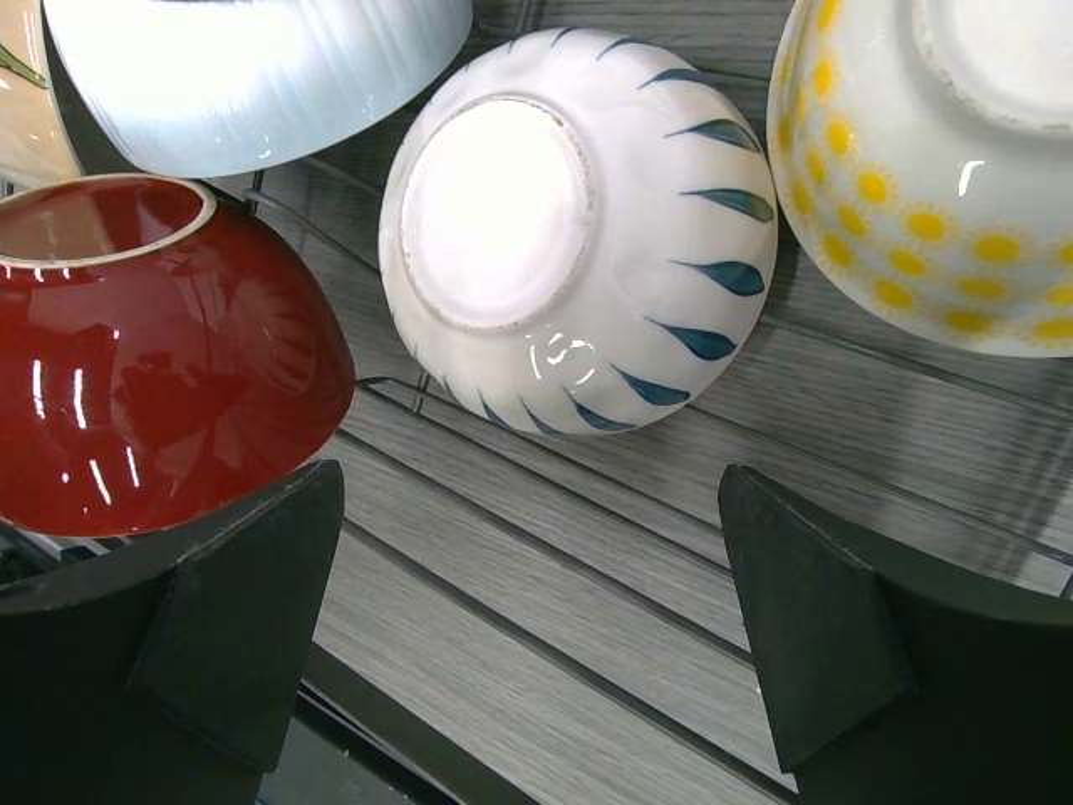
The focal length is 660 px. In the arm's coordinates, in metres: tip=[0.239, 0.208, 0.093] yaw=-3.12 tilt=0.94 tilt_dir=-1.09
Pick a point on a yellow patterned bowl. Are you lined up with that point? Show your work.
Yellow patterned bowl: pixel (922, 113)
Spot straight below the gripper: (652, 443)
Error right in the image ≈ 0.077 m
Error up in the image ≈ 0.069 m
Image right, in the arm's axes = (cos(yaw), sin(yaw)) = (cos(-3.12), sin(-3.12)) = (-1.000, -0.022)
Image up, in the arm's axes = (-sin(yaw), cos(yaw)) = (0.022, -1.000)
Move = error right · image right + error up · image up = 0.077 · (-1.000, -0.022) + 0.069 · (0.022, -1.000) = (-0.075, -0.071) m
Target = tip + move = (0.239, 0.208) + (-0.075, -0.071) = (0.164, 0.137) m
Length of the move = √((-0.075)² + (-0.071)²) = 0.103 m
Lined up (within 0.02 m)? 0.103 ≥ 0.02, so no
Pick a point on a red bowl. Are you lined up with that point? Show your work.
Red bowl: pixel (176, 369)
Spot straight below the gripper: (652, 443)
Error right in the image ≈ -0.082 m
Error up in the image ≈ 0.024 m
Image right, in the arm's axes = (cos(yaw), sin(yaw)) = (cos(-3.12), sin(-3.12)) = (-1.000, -0.022)
Image up, in the arm's axes = (-sin(yaw), cos(yaw)) = (0.022, -1.000)
Move = error right · image right + error up · image up = -0.082 · (-1.000, -0.022) + 0.024 · (0.022, -1.000) = (0.083, -0.022) m
Target = tip + move = (0.239, 0.208) + (0.083, -0.022) = (0.322, 0.186) m
Length of the move = √(0.083² + (-0.022)²) = 0.086 m
Lined up (within 0.02 m)? 0.086 ≥ 0.02, so no
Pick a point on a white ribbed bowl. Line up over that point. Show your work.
White ribbed bowl: pixel (207, 88)
Spot straight below the gripper: (652, 443)
Error right in the image ≈ -0.069 m
Error up in the image ≈ 0.091 m
Image right, in the arm's axes = (cos(yaw), sin(yaw)) = (cos(-3.12), sin(-3.12)) = (-1.000, -0.022)
Image up, in the arm's axes = (-sin(yaw), cos(yaw)) = (0.022, -1.000)
Move = error right · image right + error up · image up = -0.069 · (-1.000, -0.022) + 0.091 · (0.022, -1.000) = (0.071, -0.089) m
Target = tip + move = (0.239, 0.208) + (0.071, -0.089) = (0.310, 0.119) m
Length of the move = √(0.071² + (-0.089)²) = 0.114 m
Lined up before the move (within 0.02 m)? 0.114 ≥ 0.02, so no
